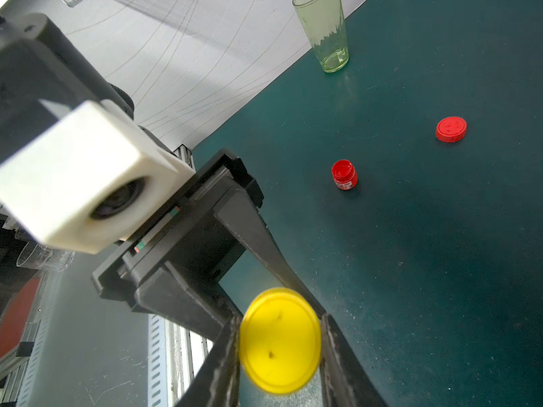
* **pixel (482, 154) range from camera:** 11.1 in
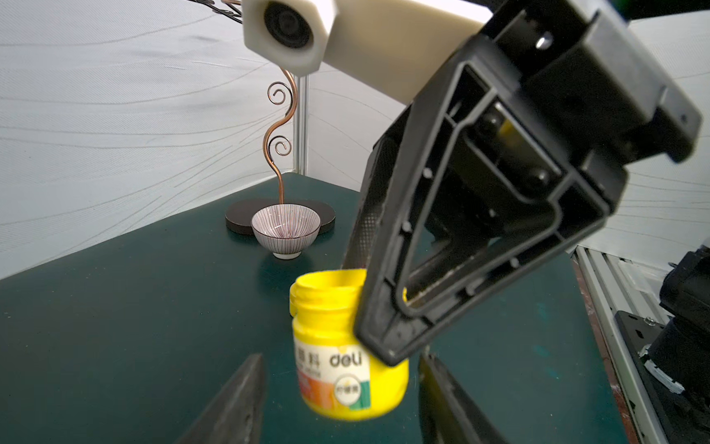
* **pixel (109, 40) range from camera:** 15.3 in
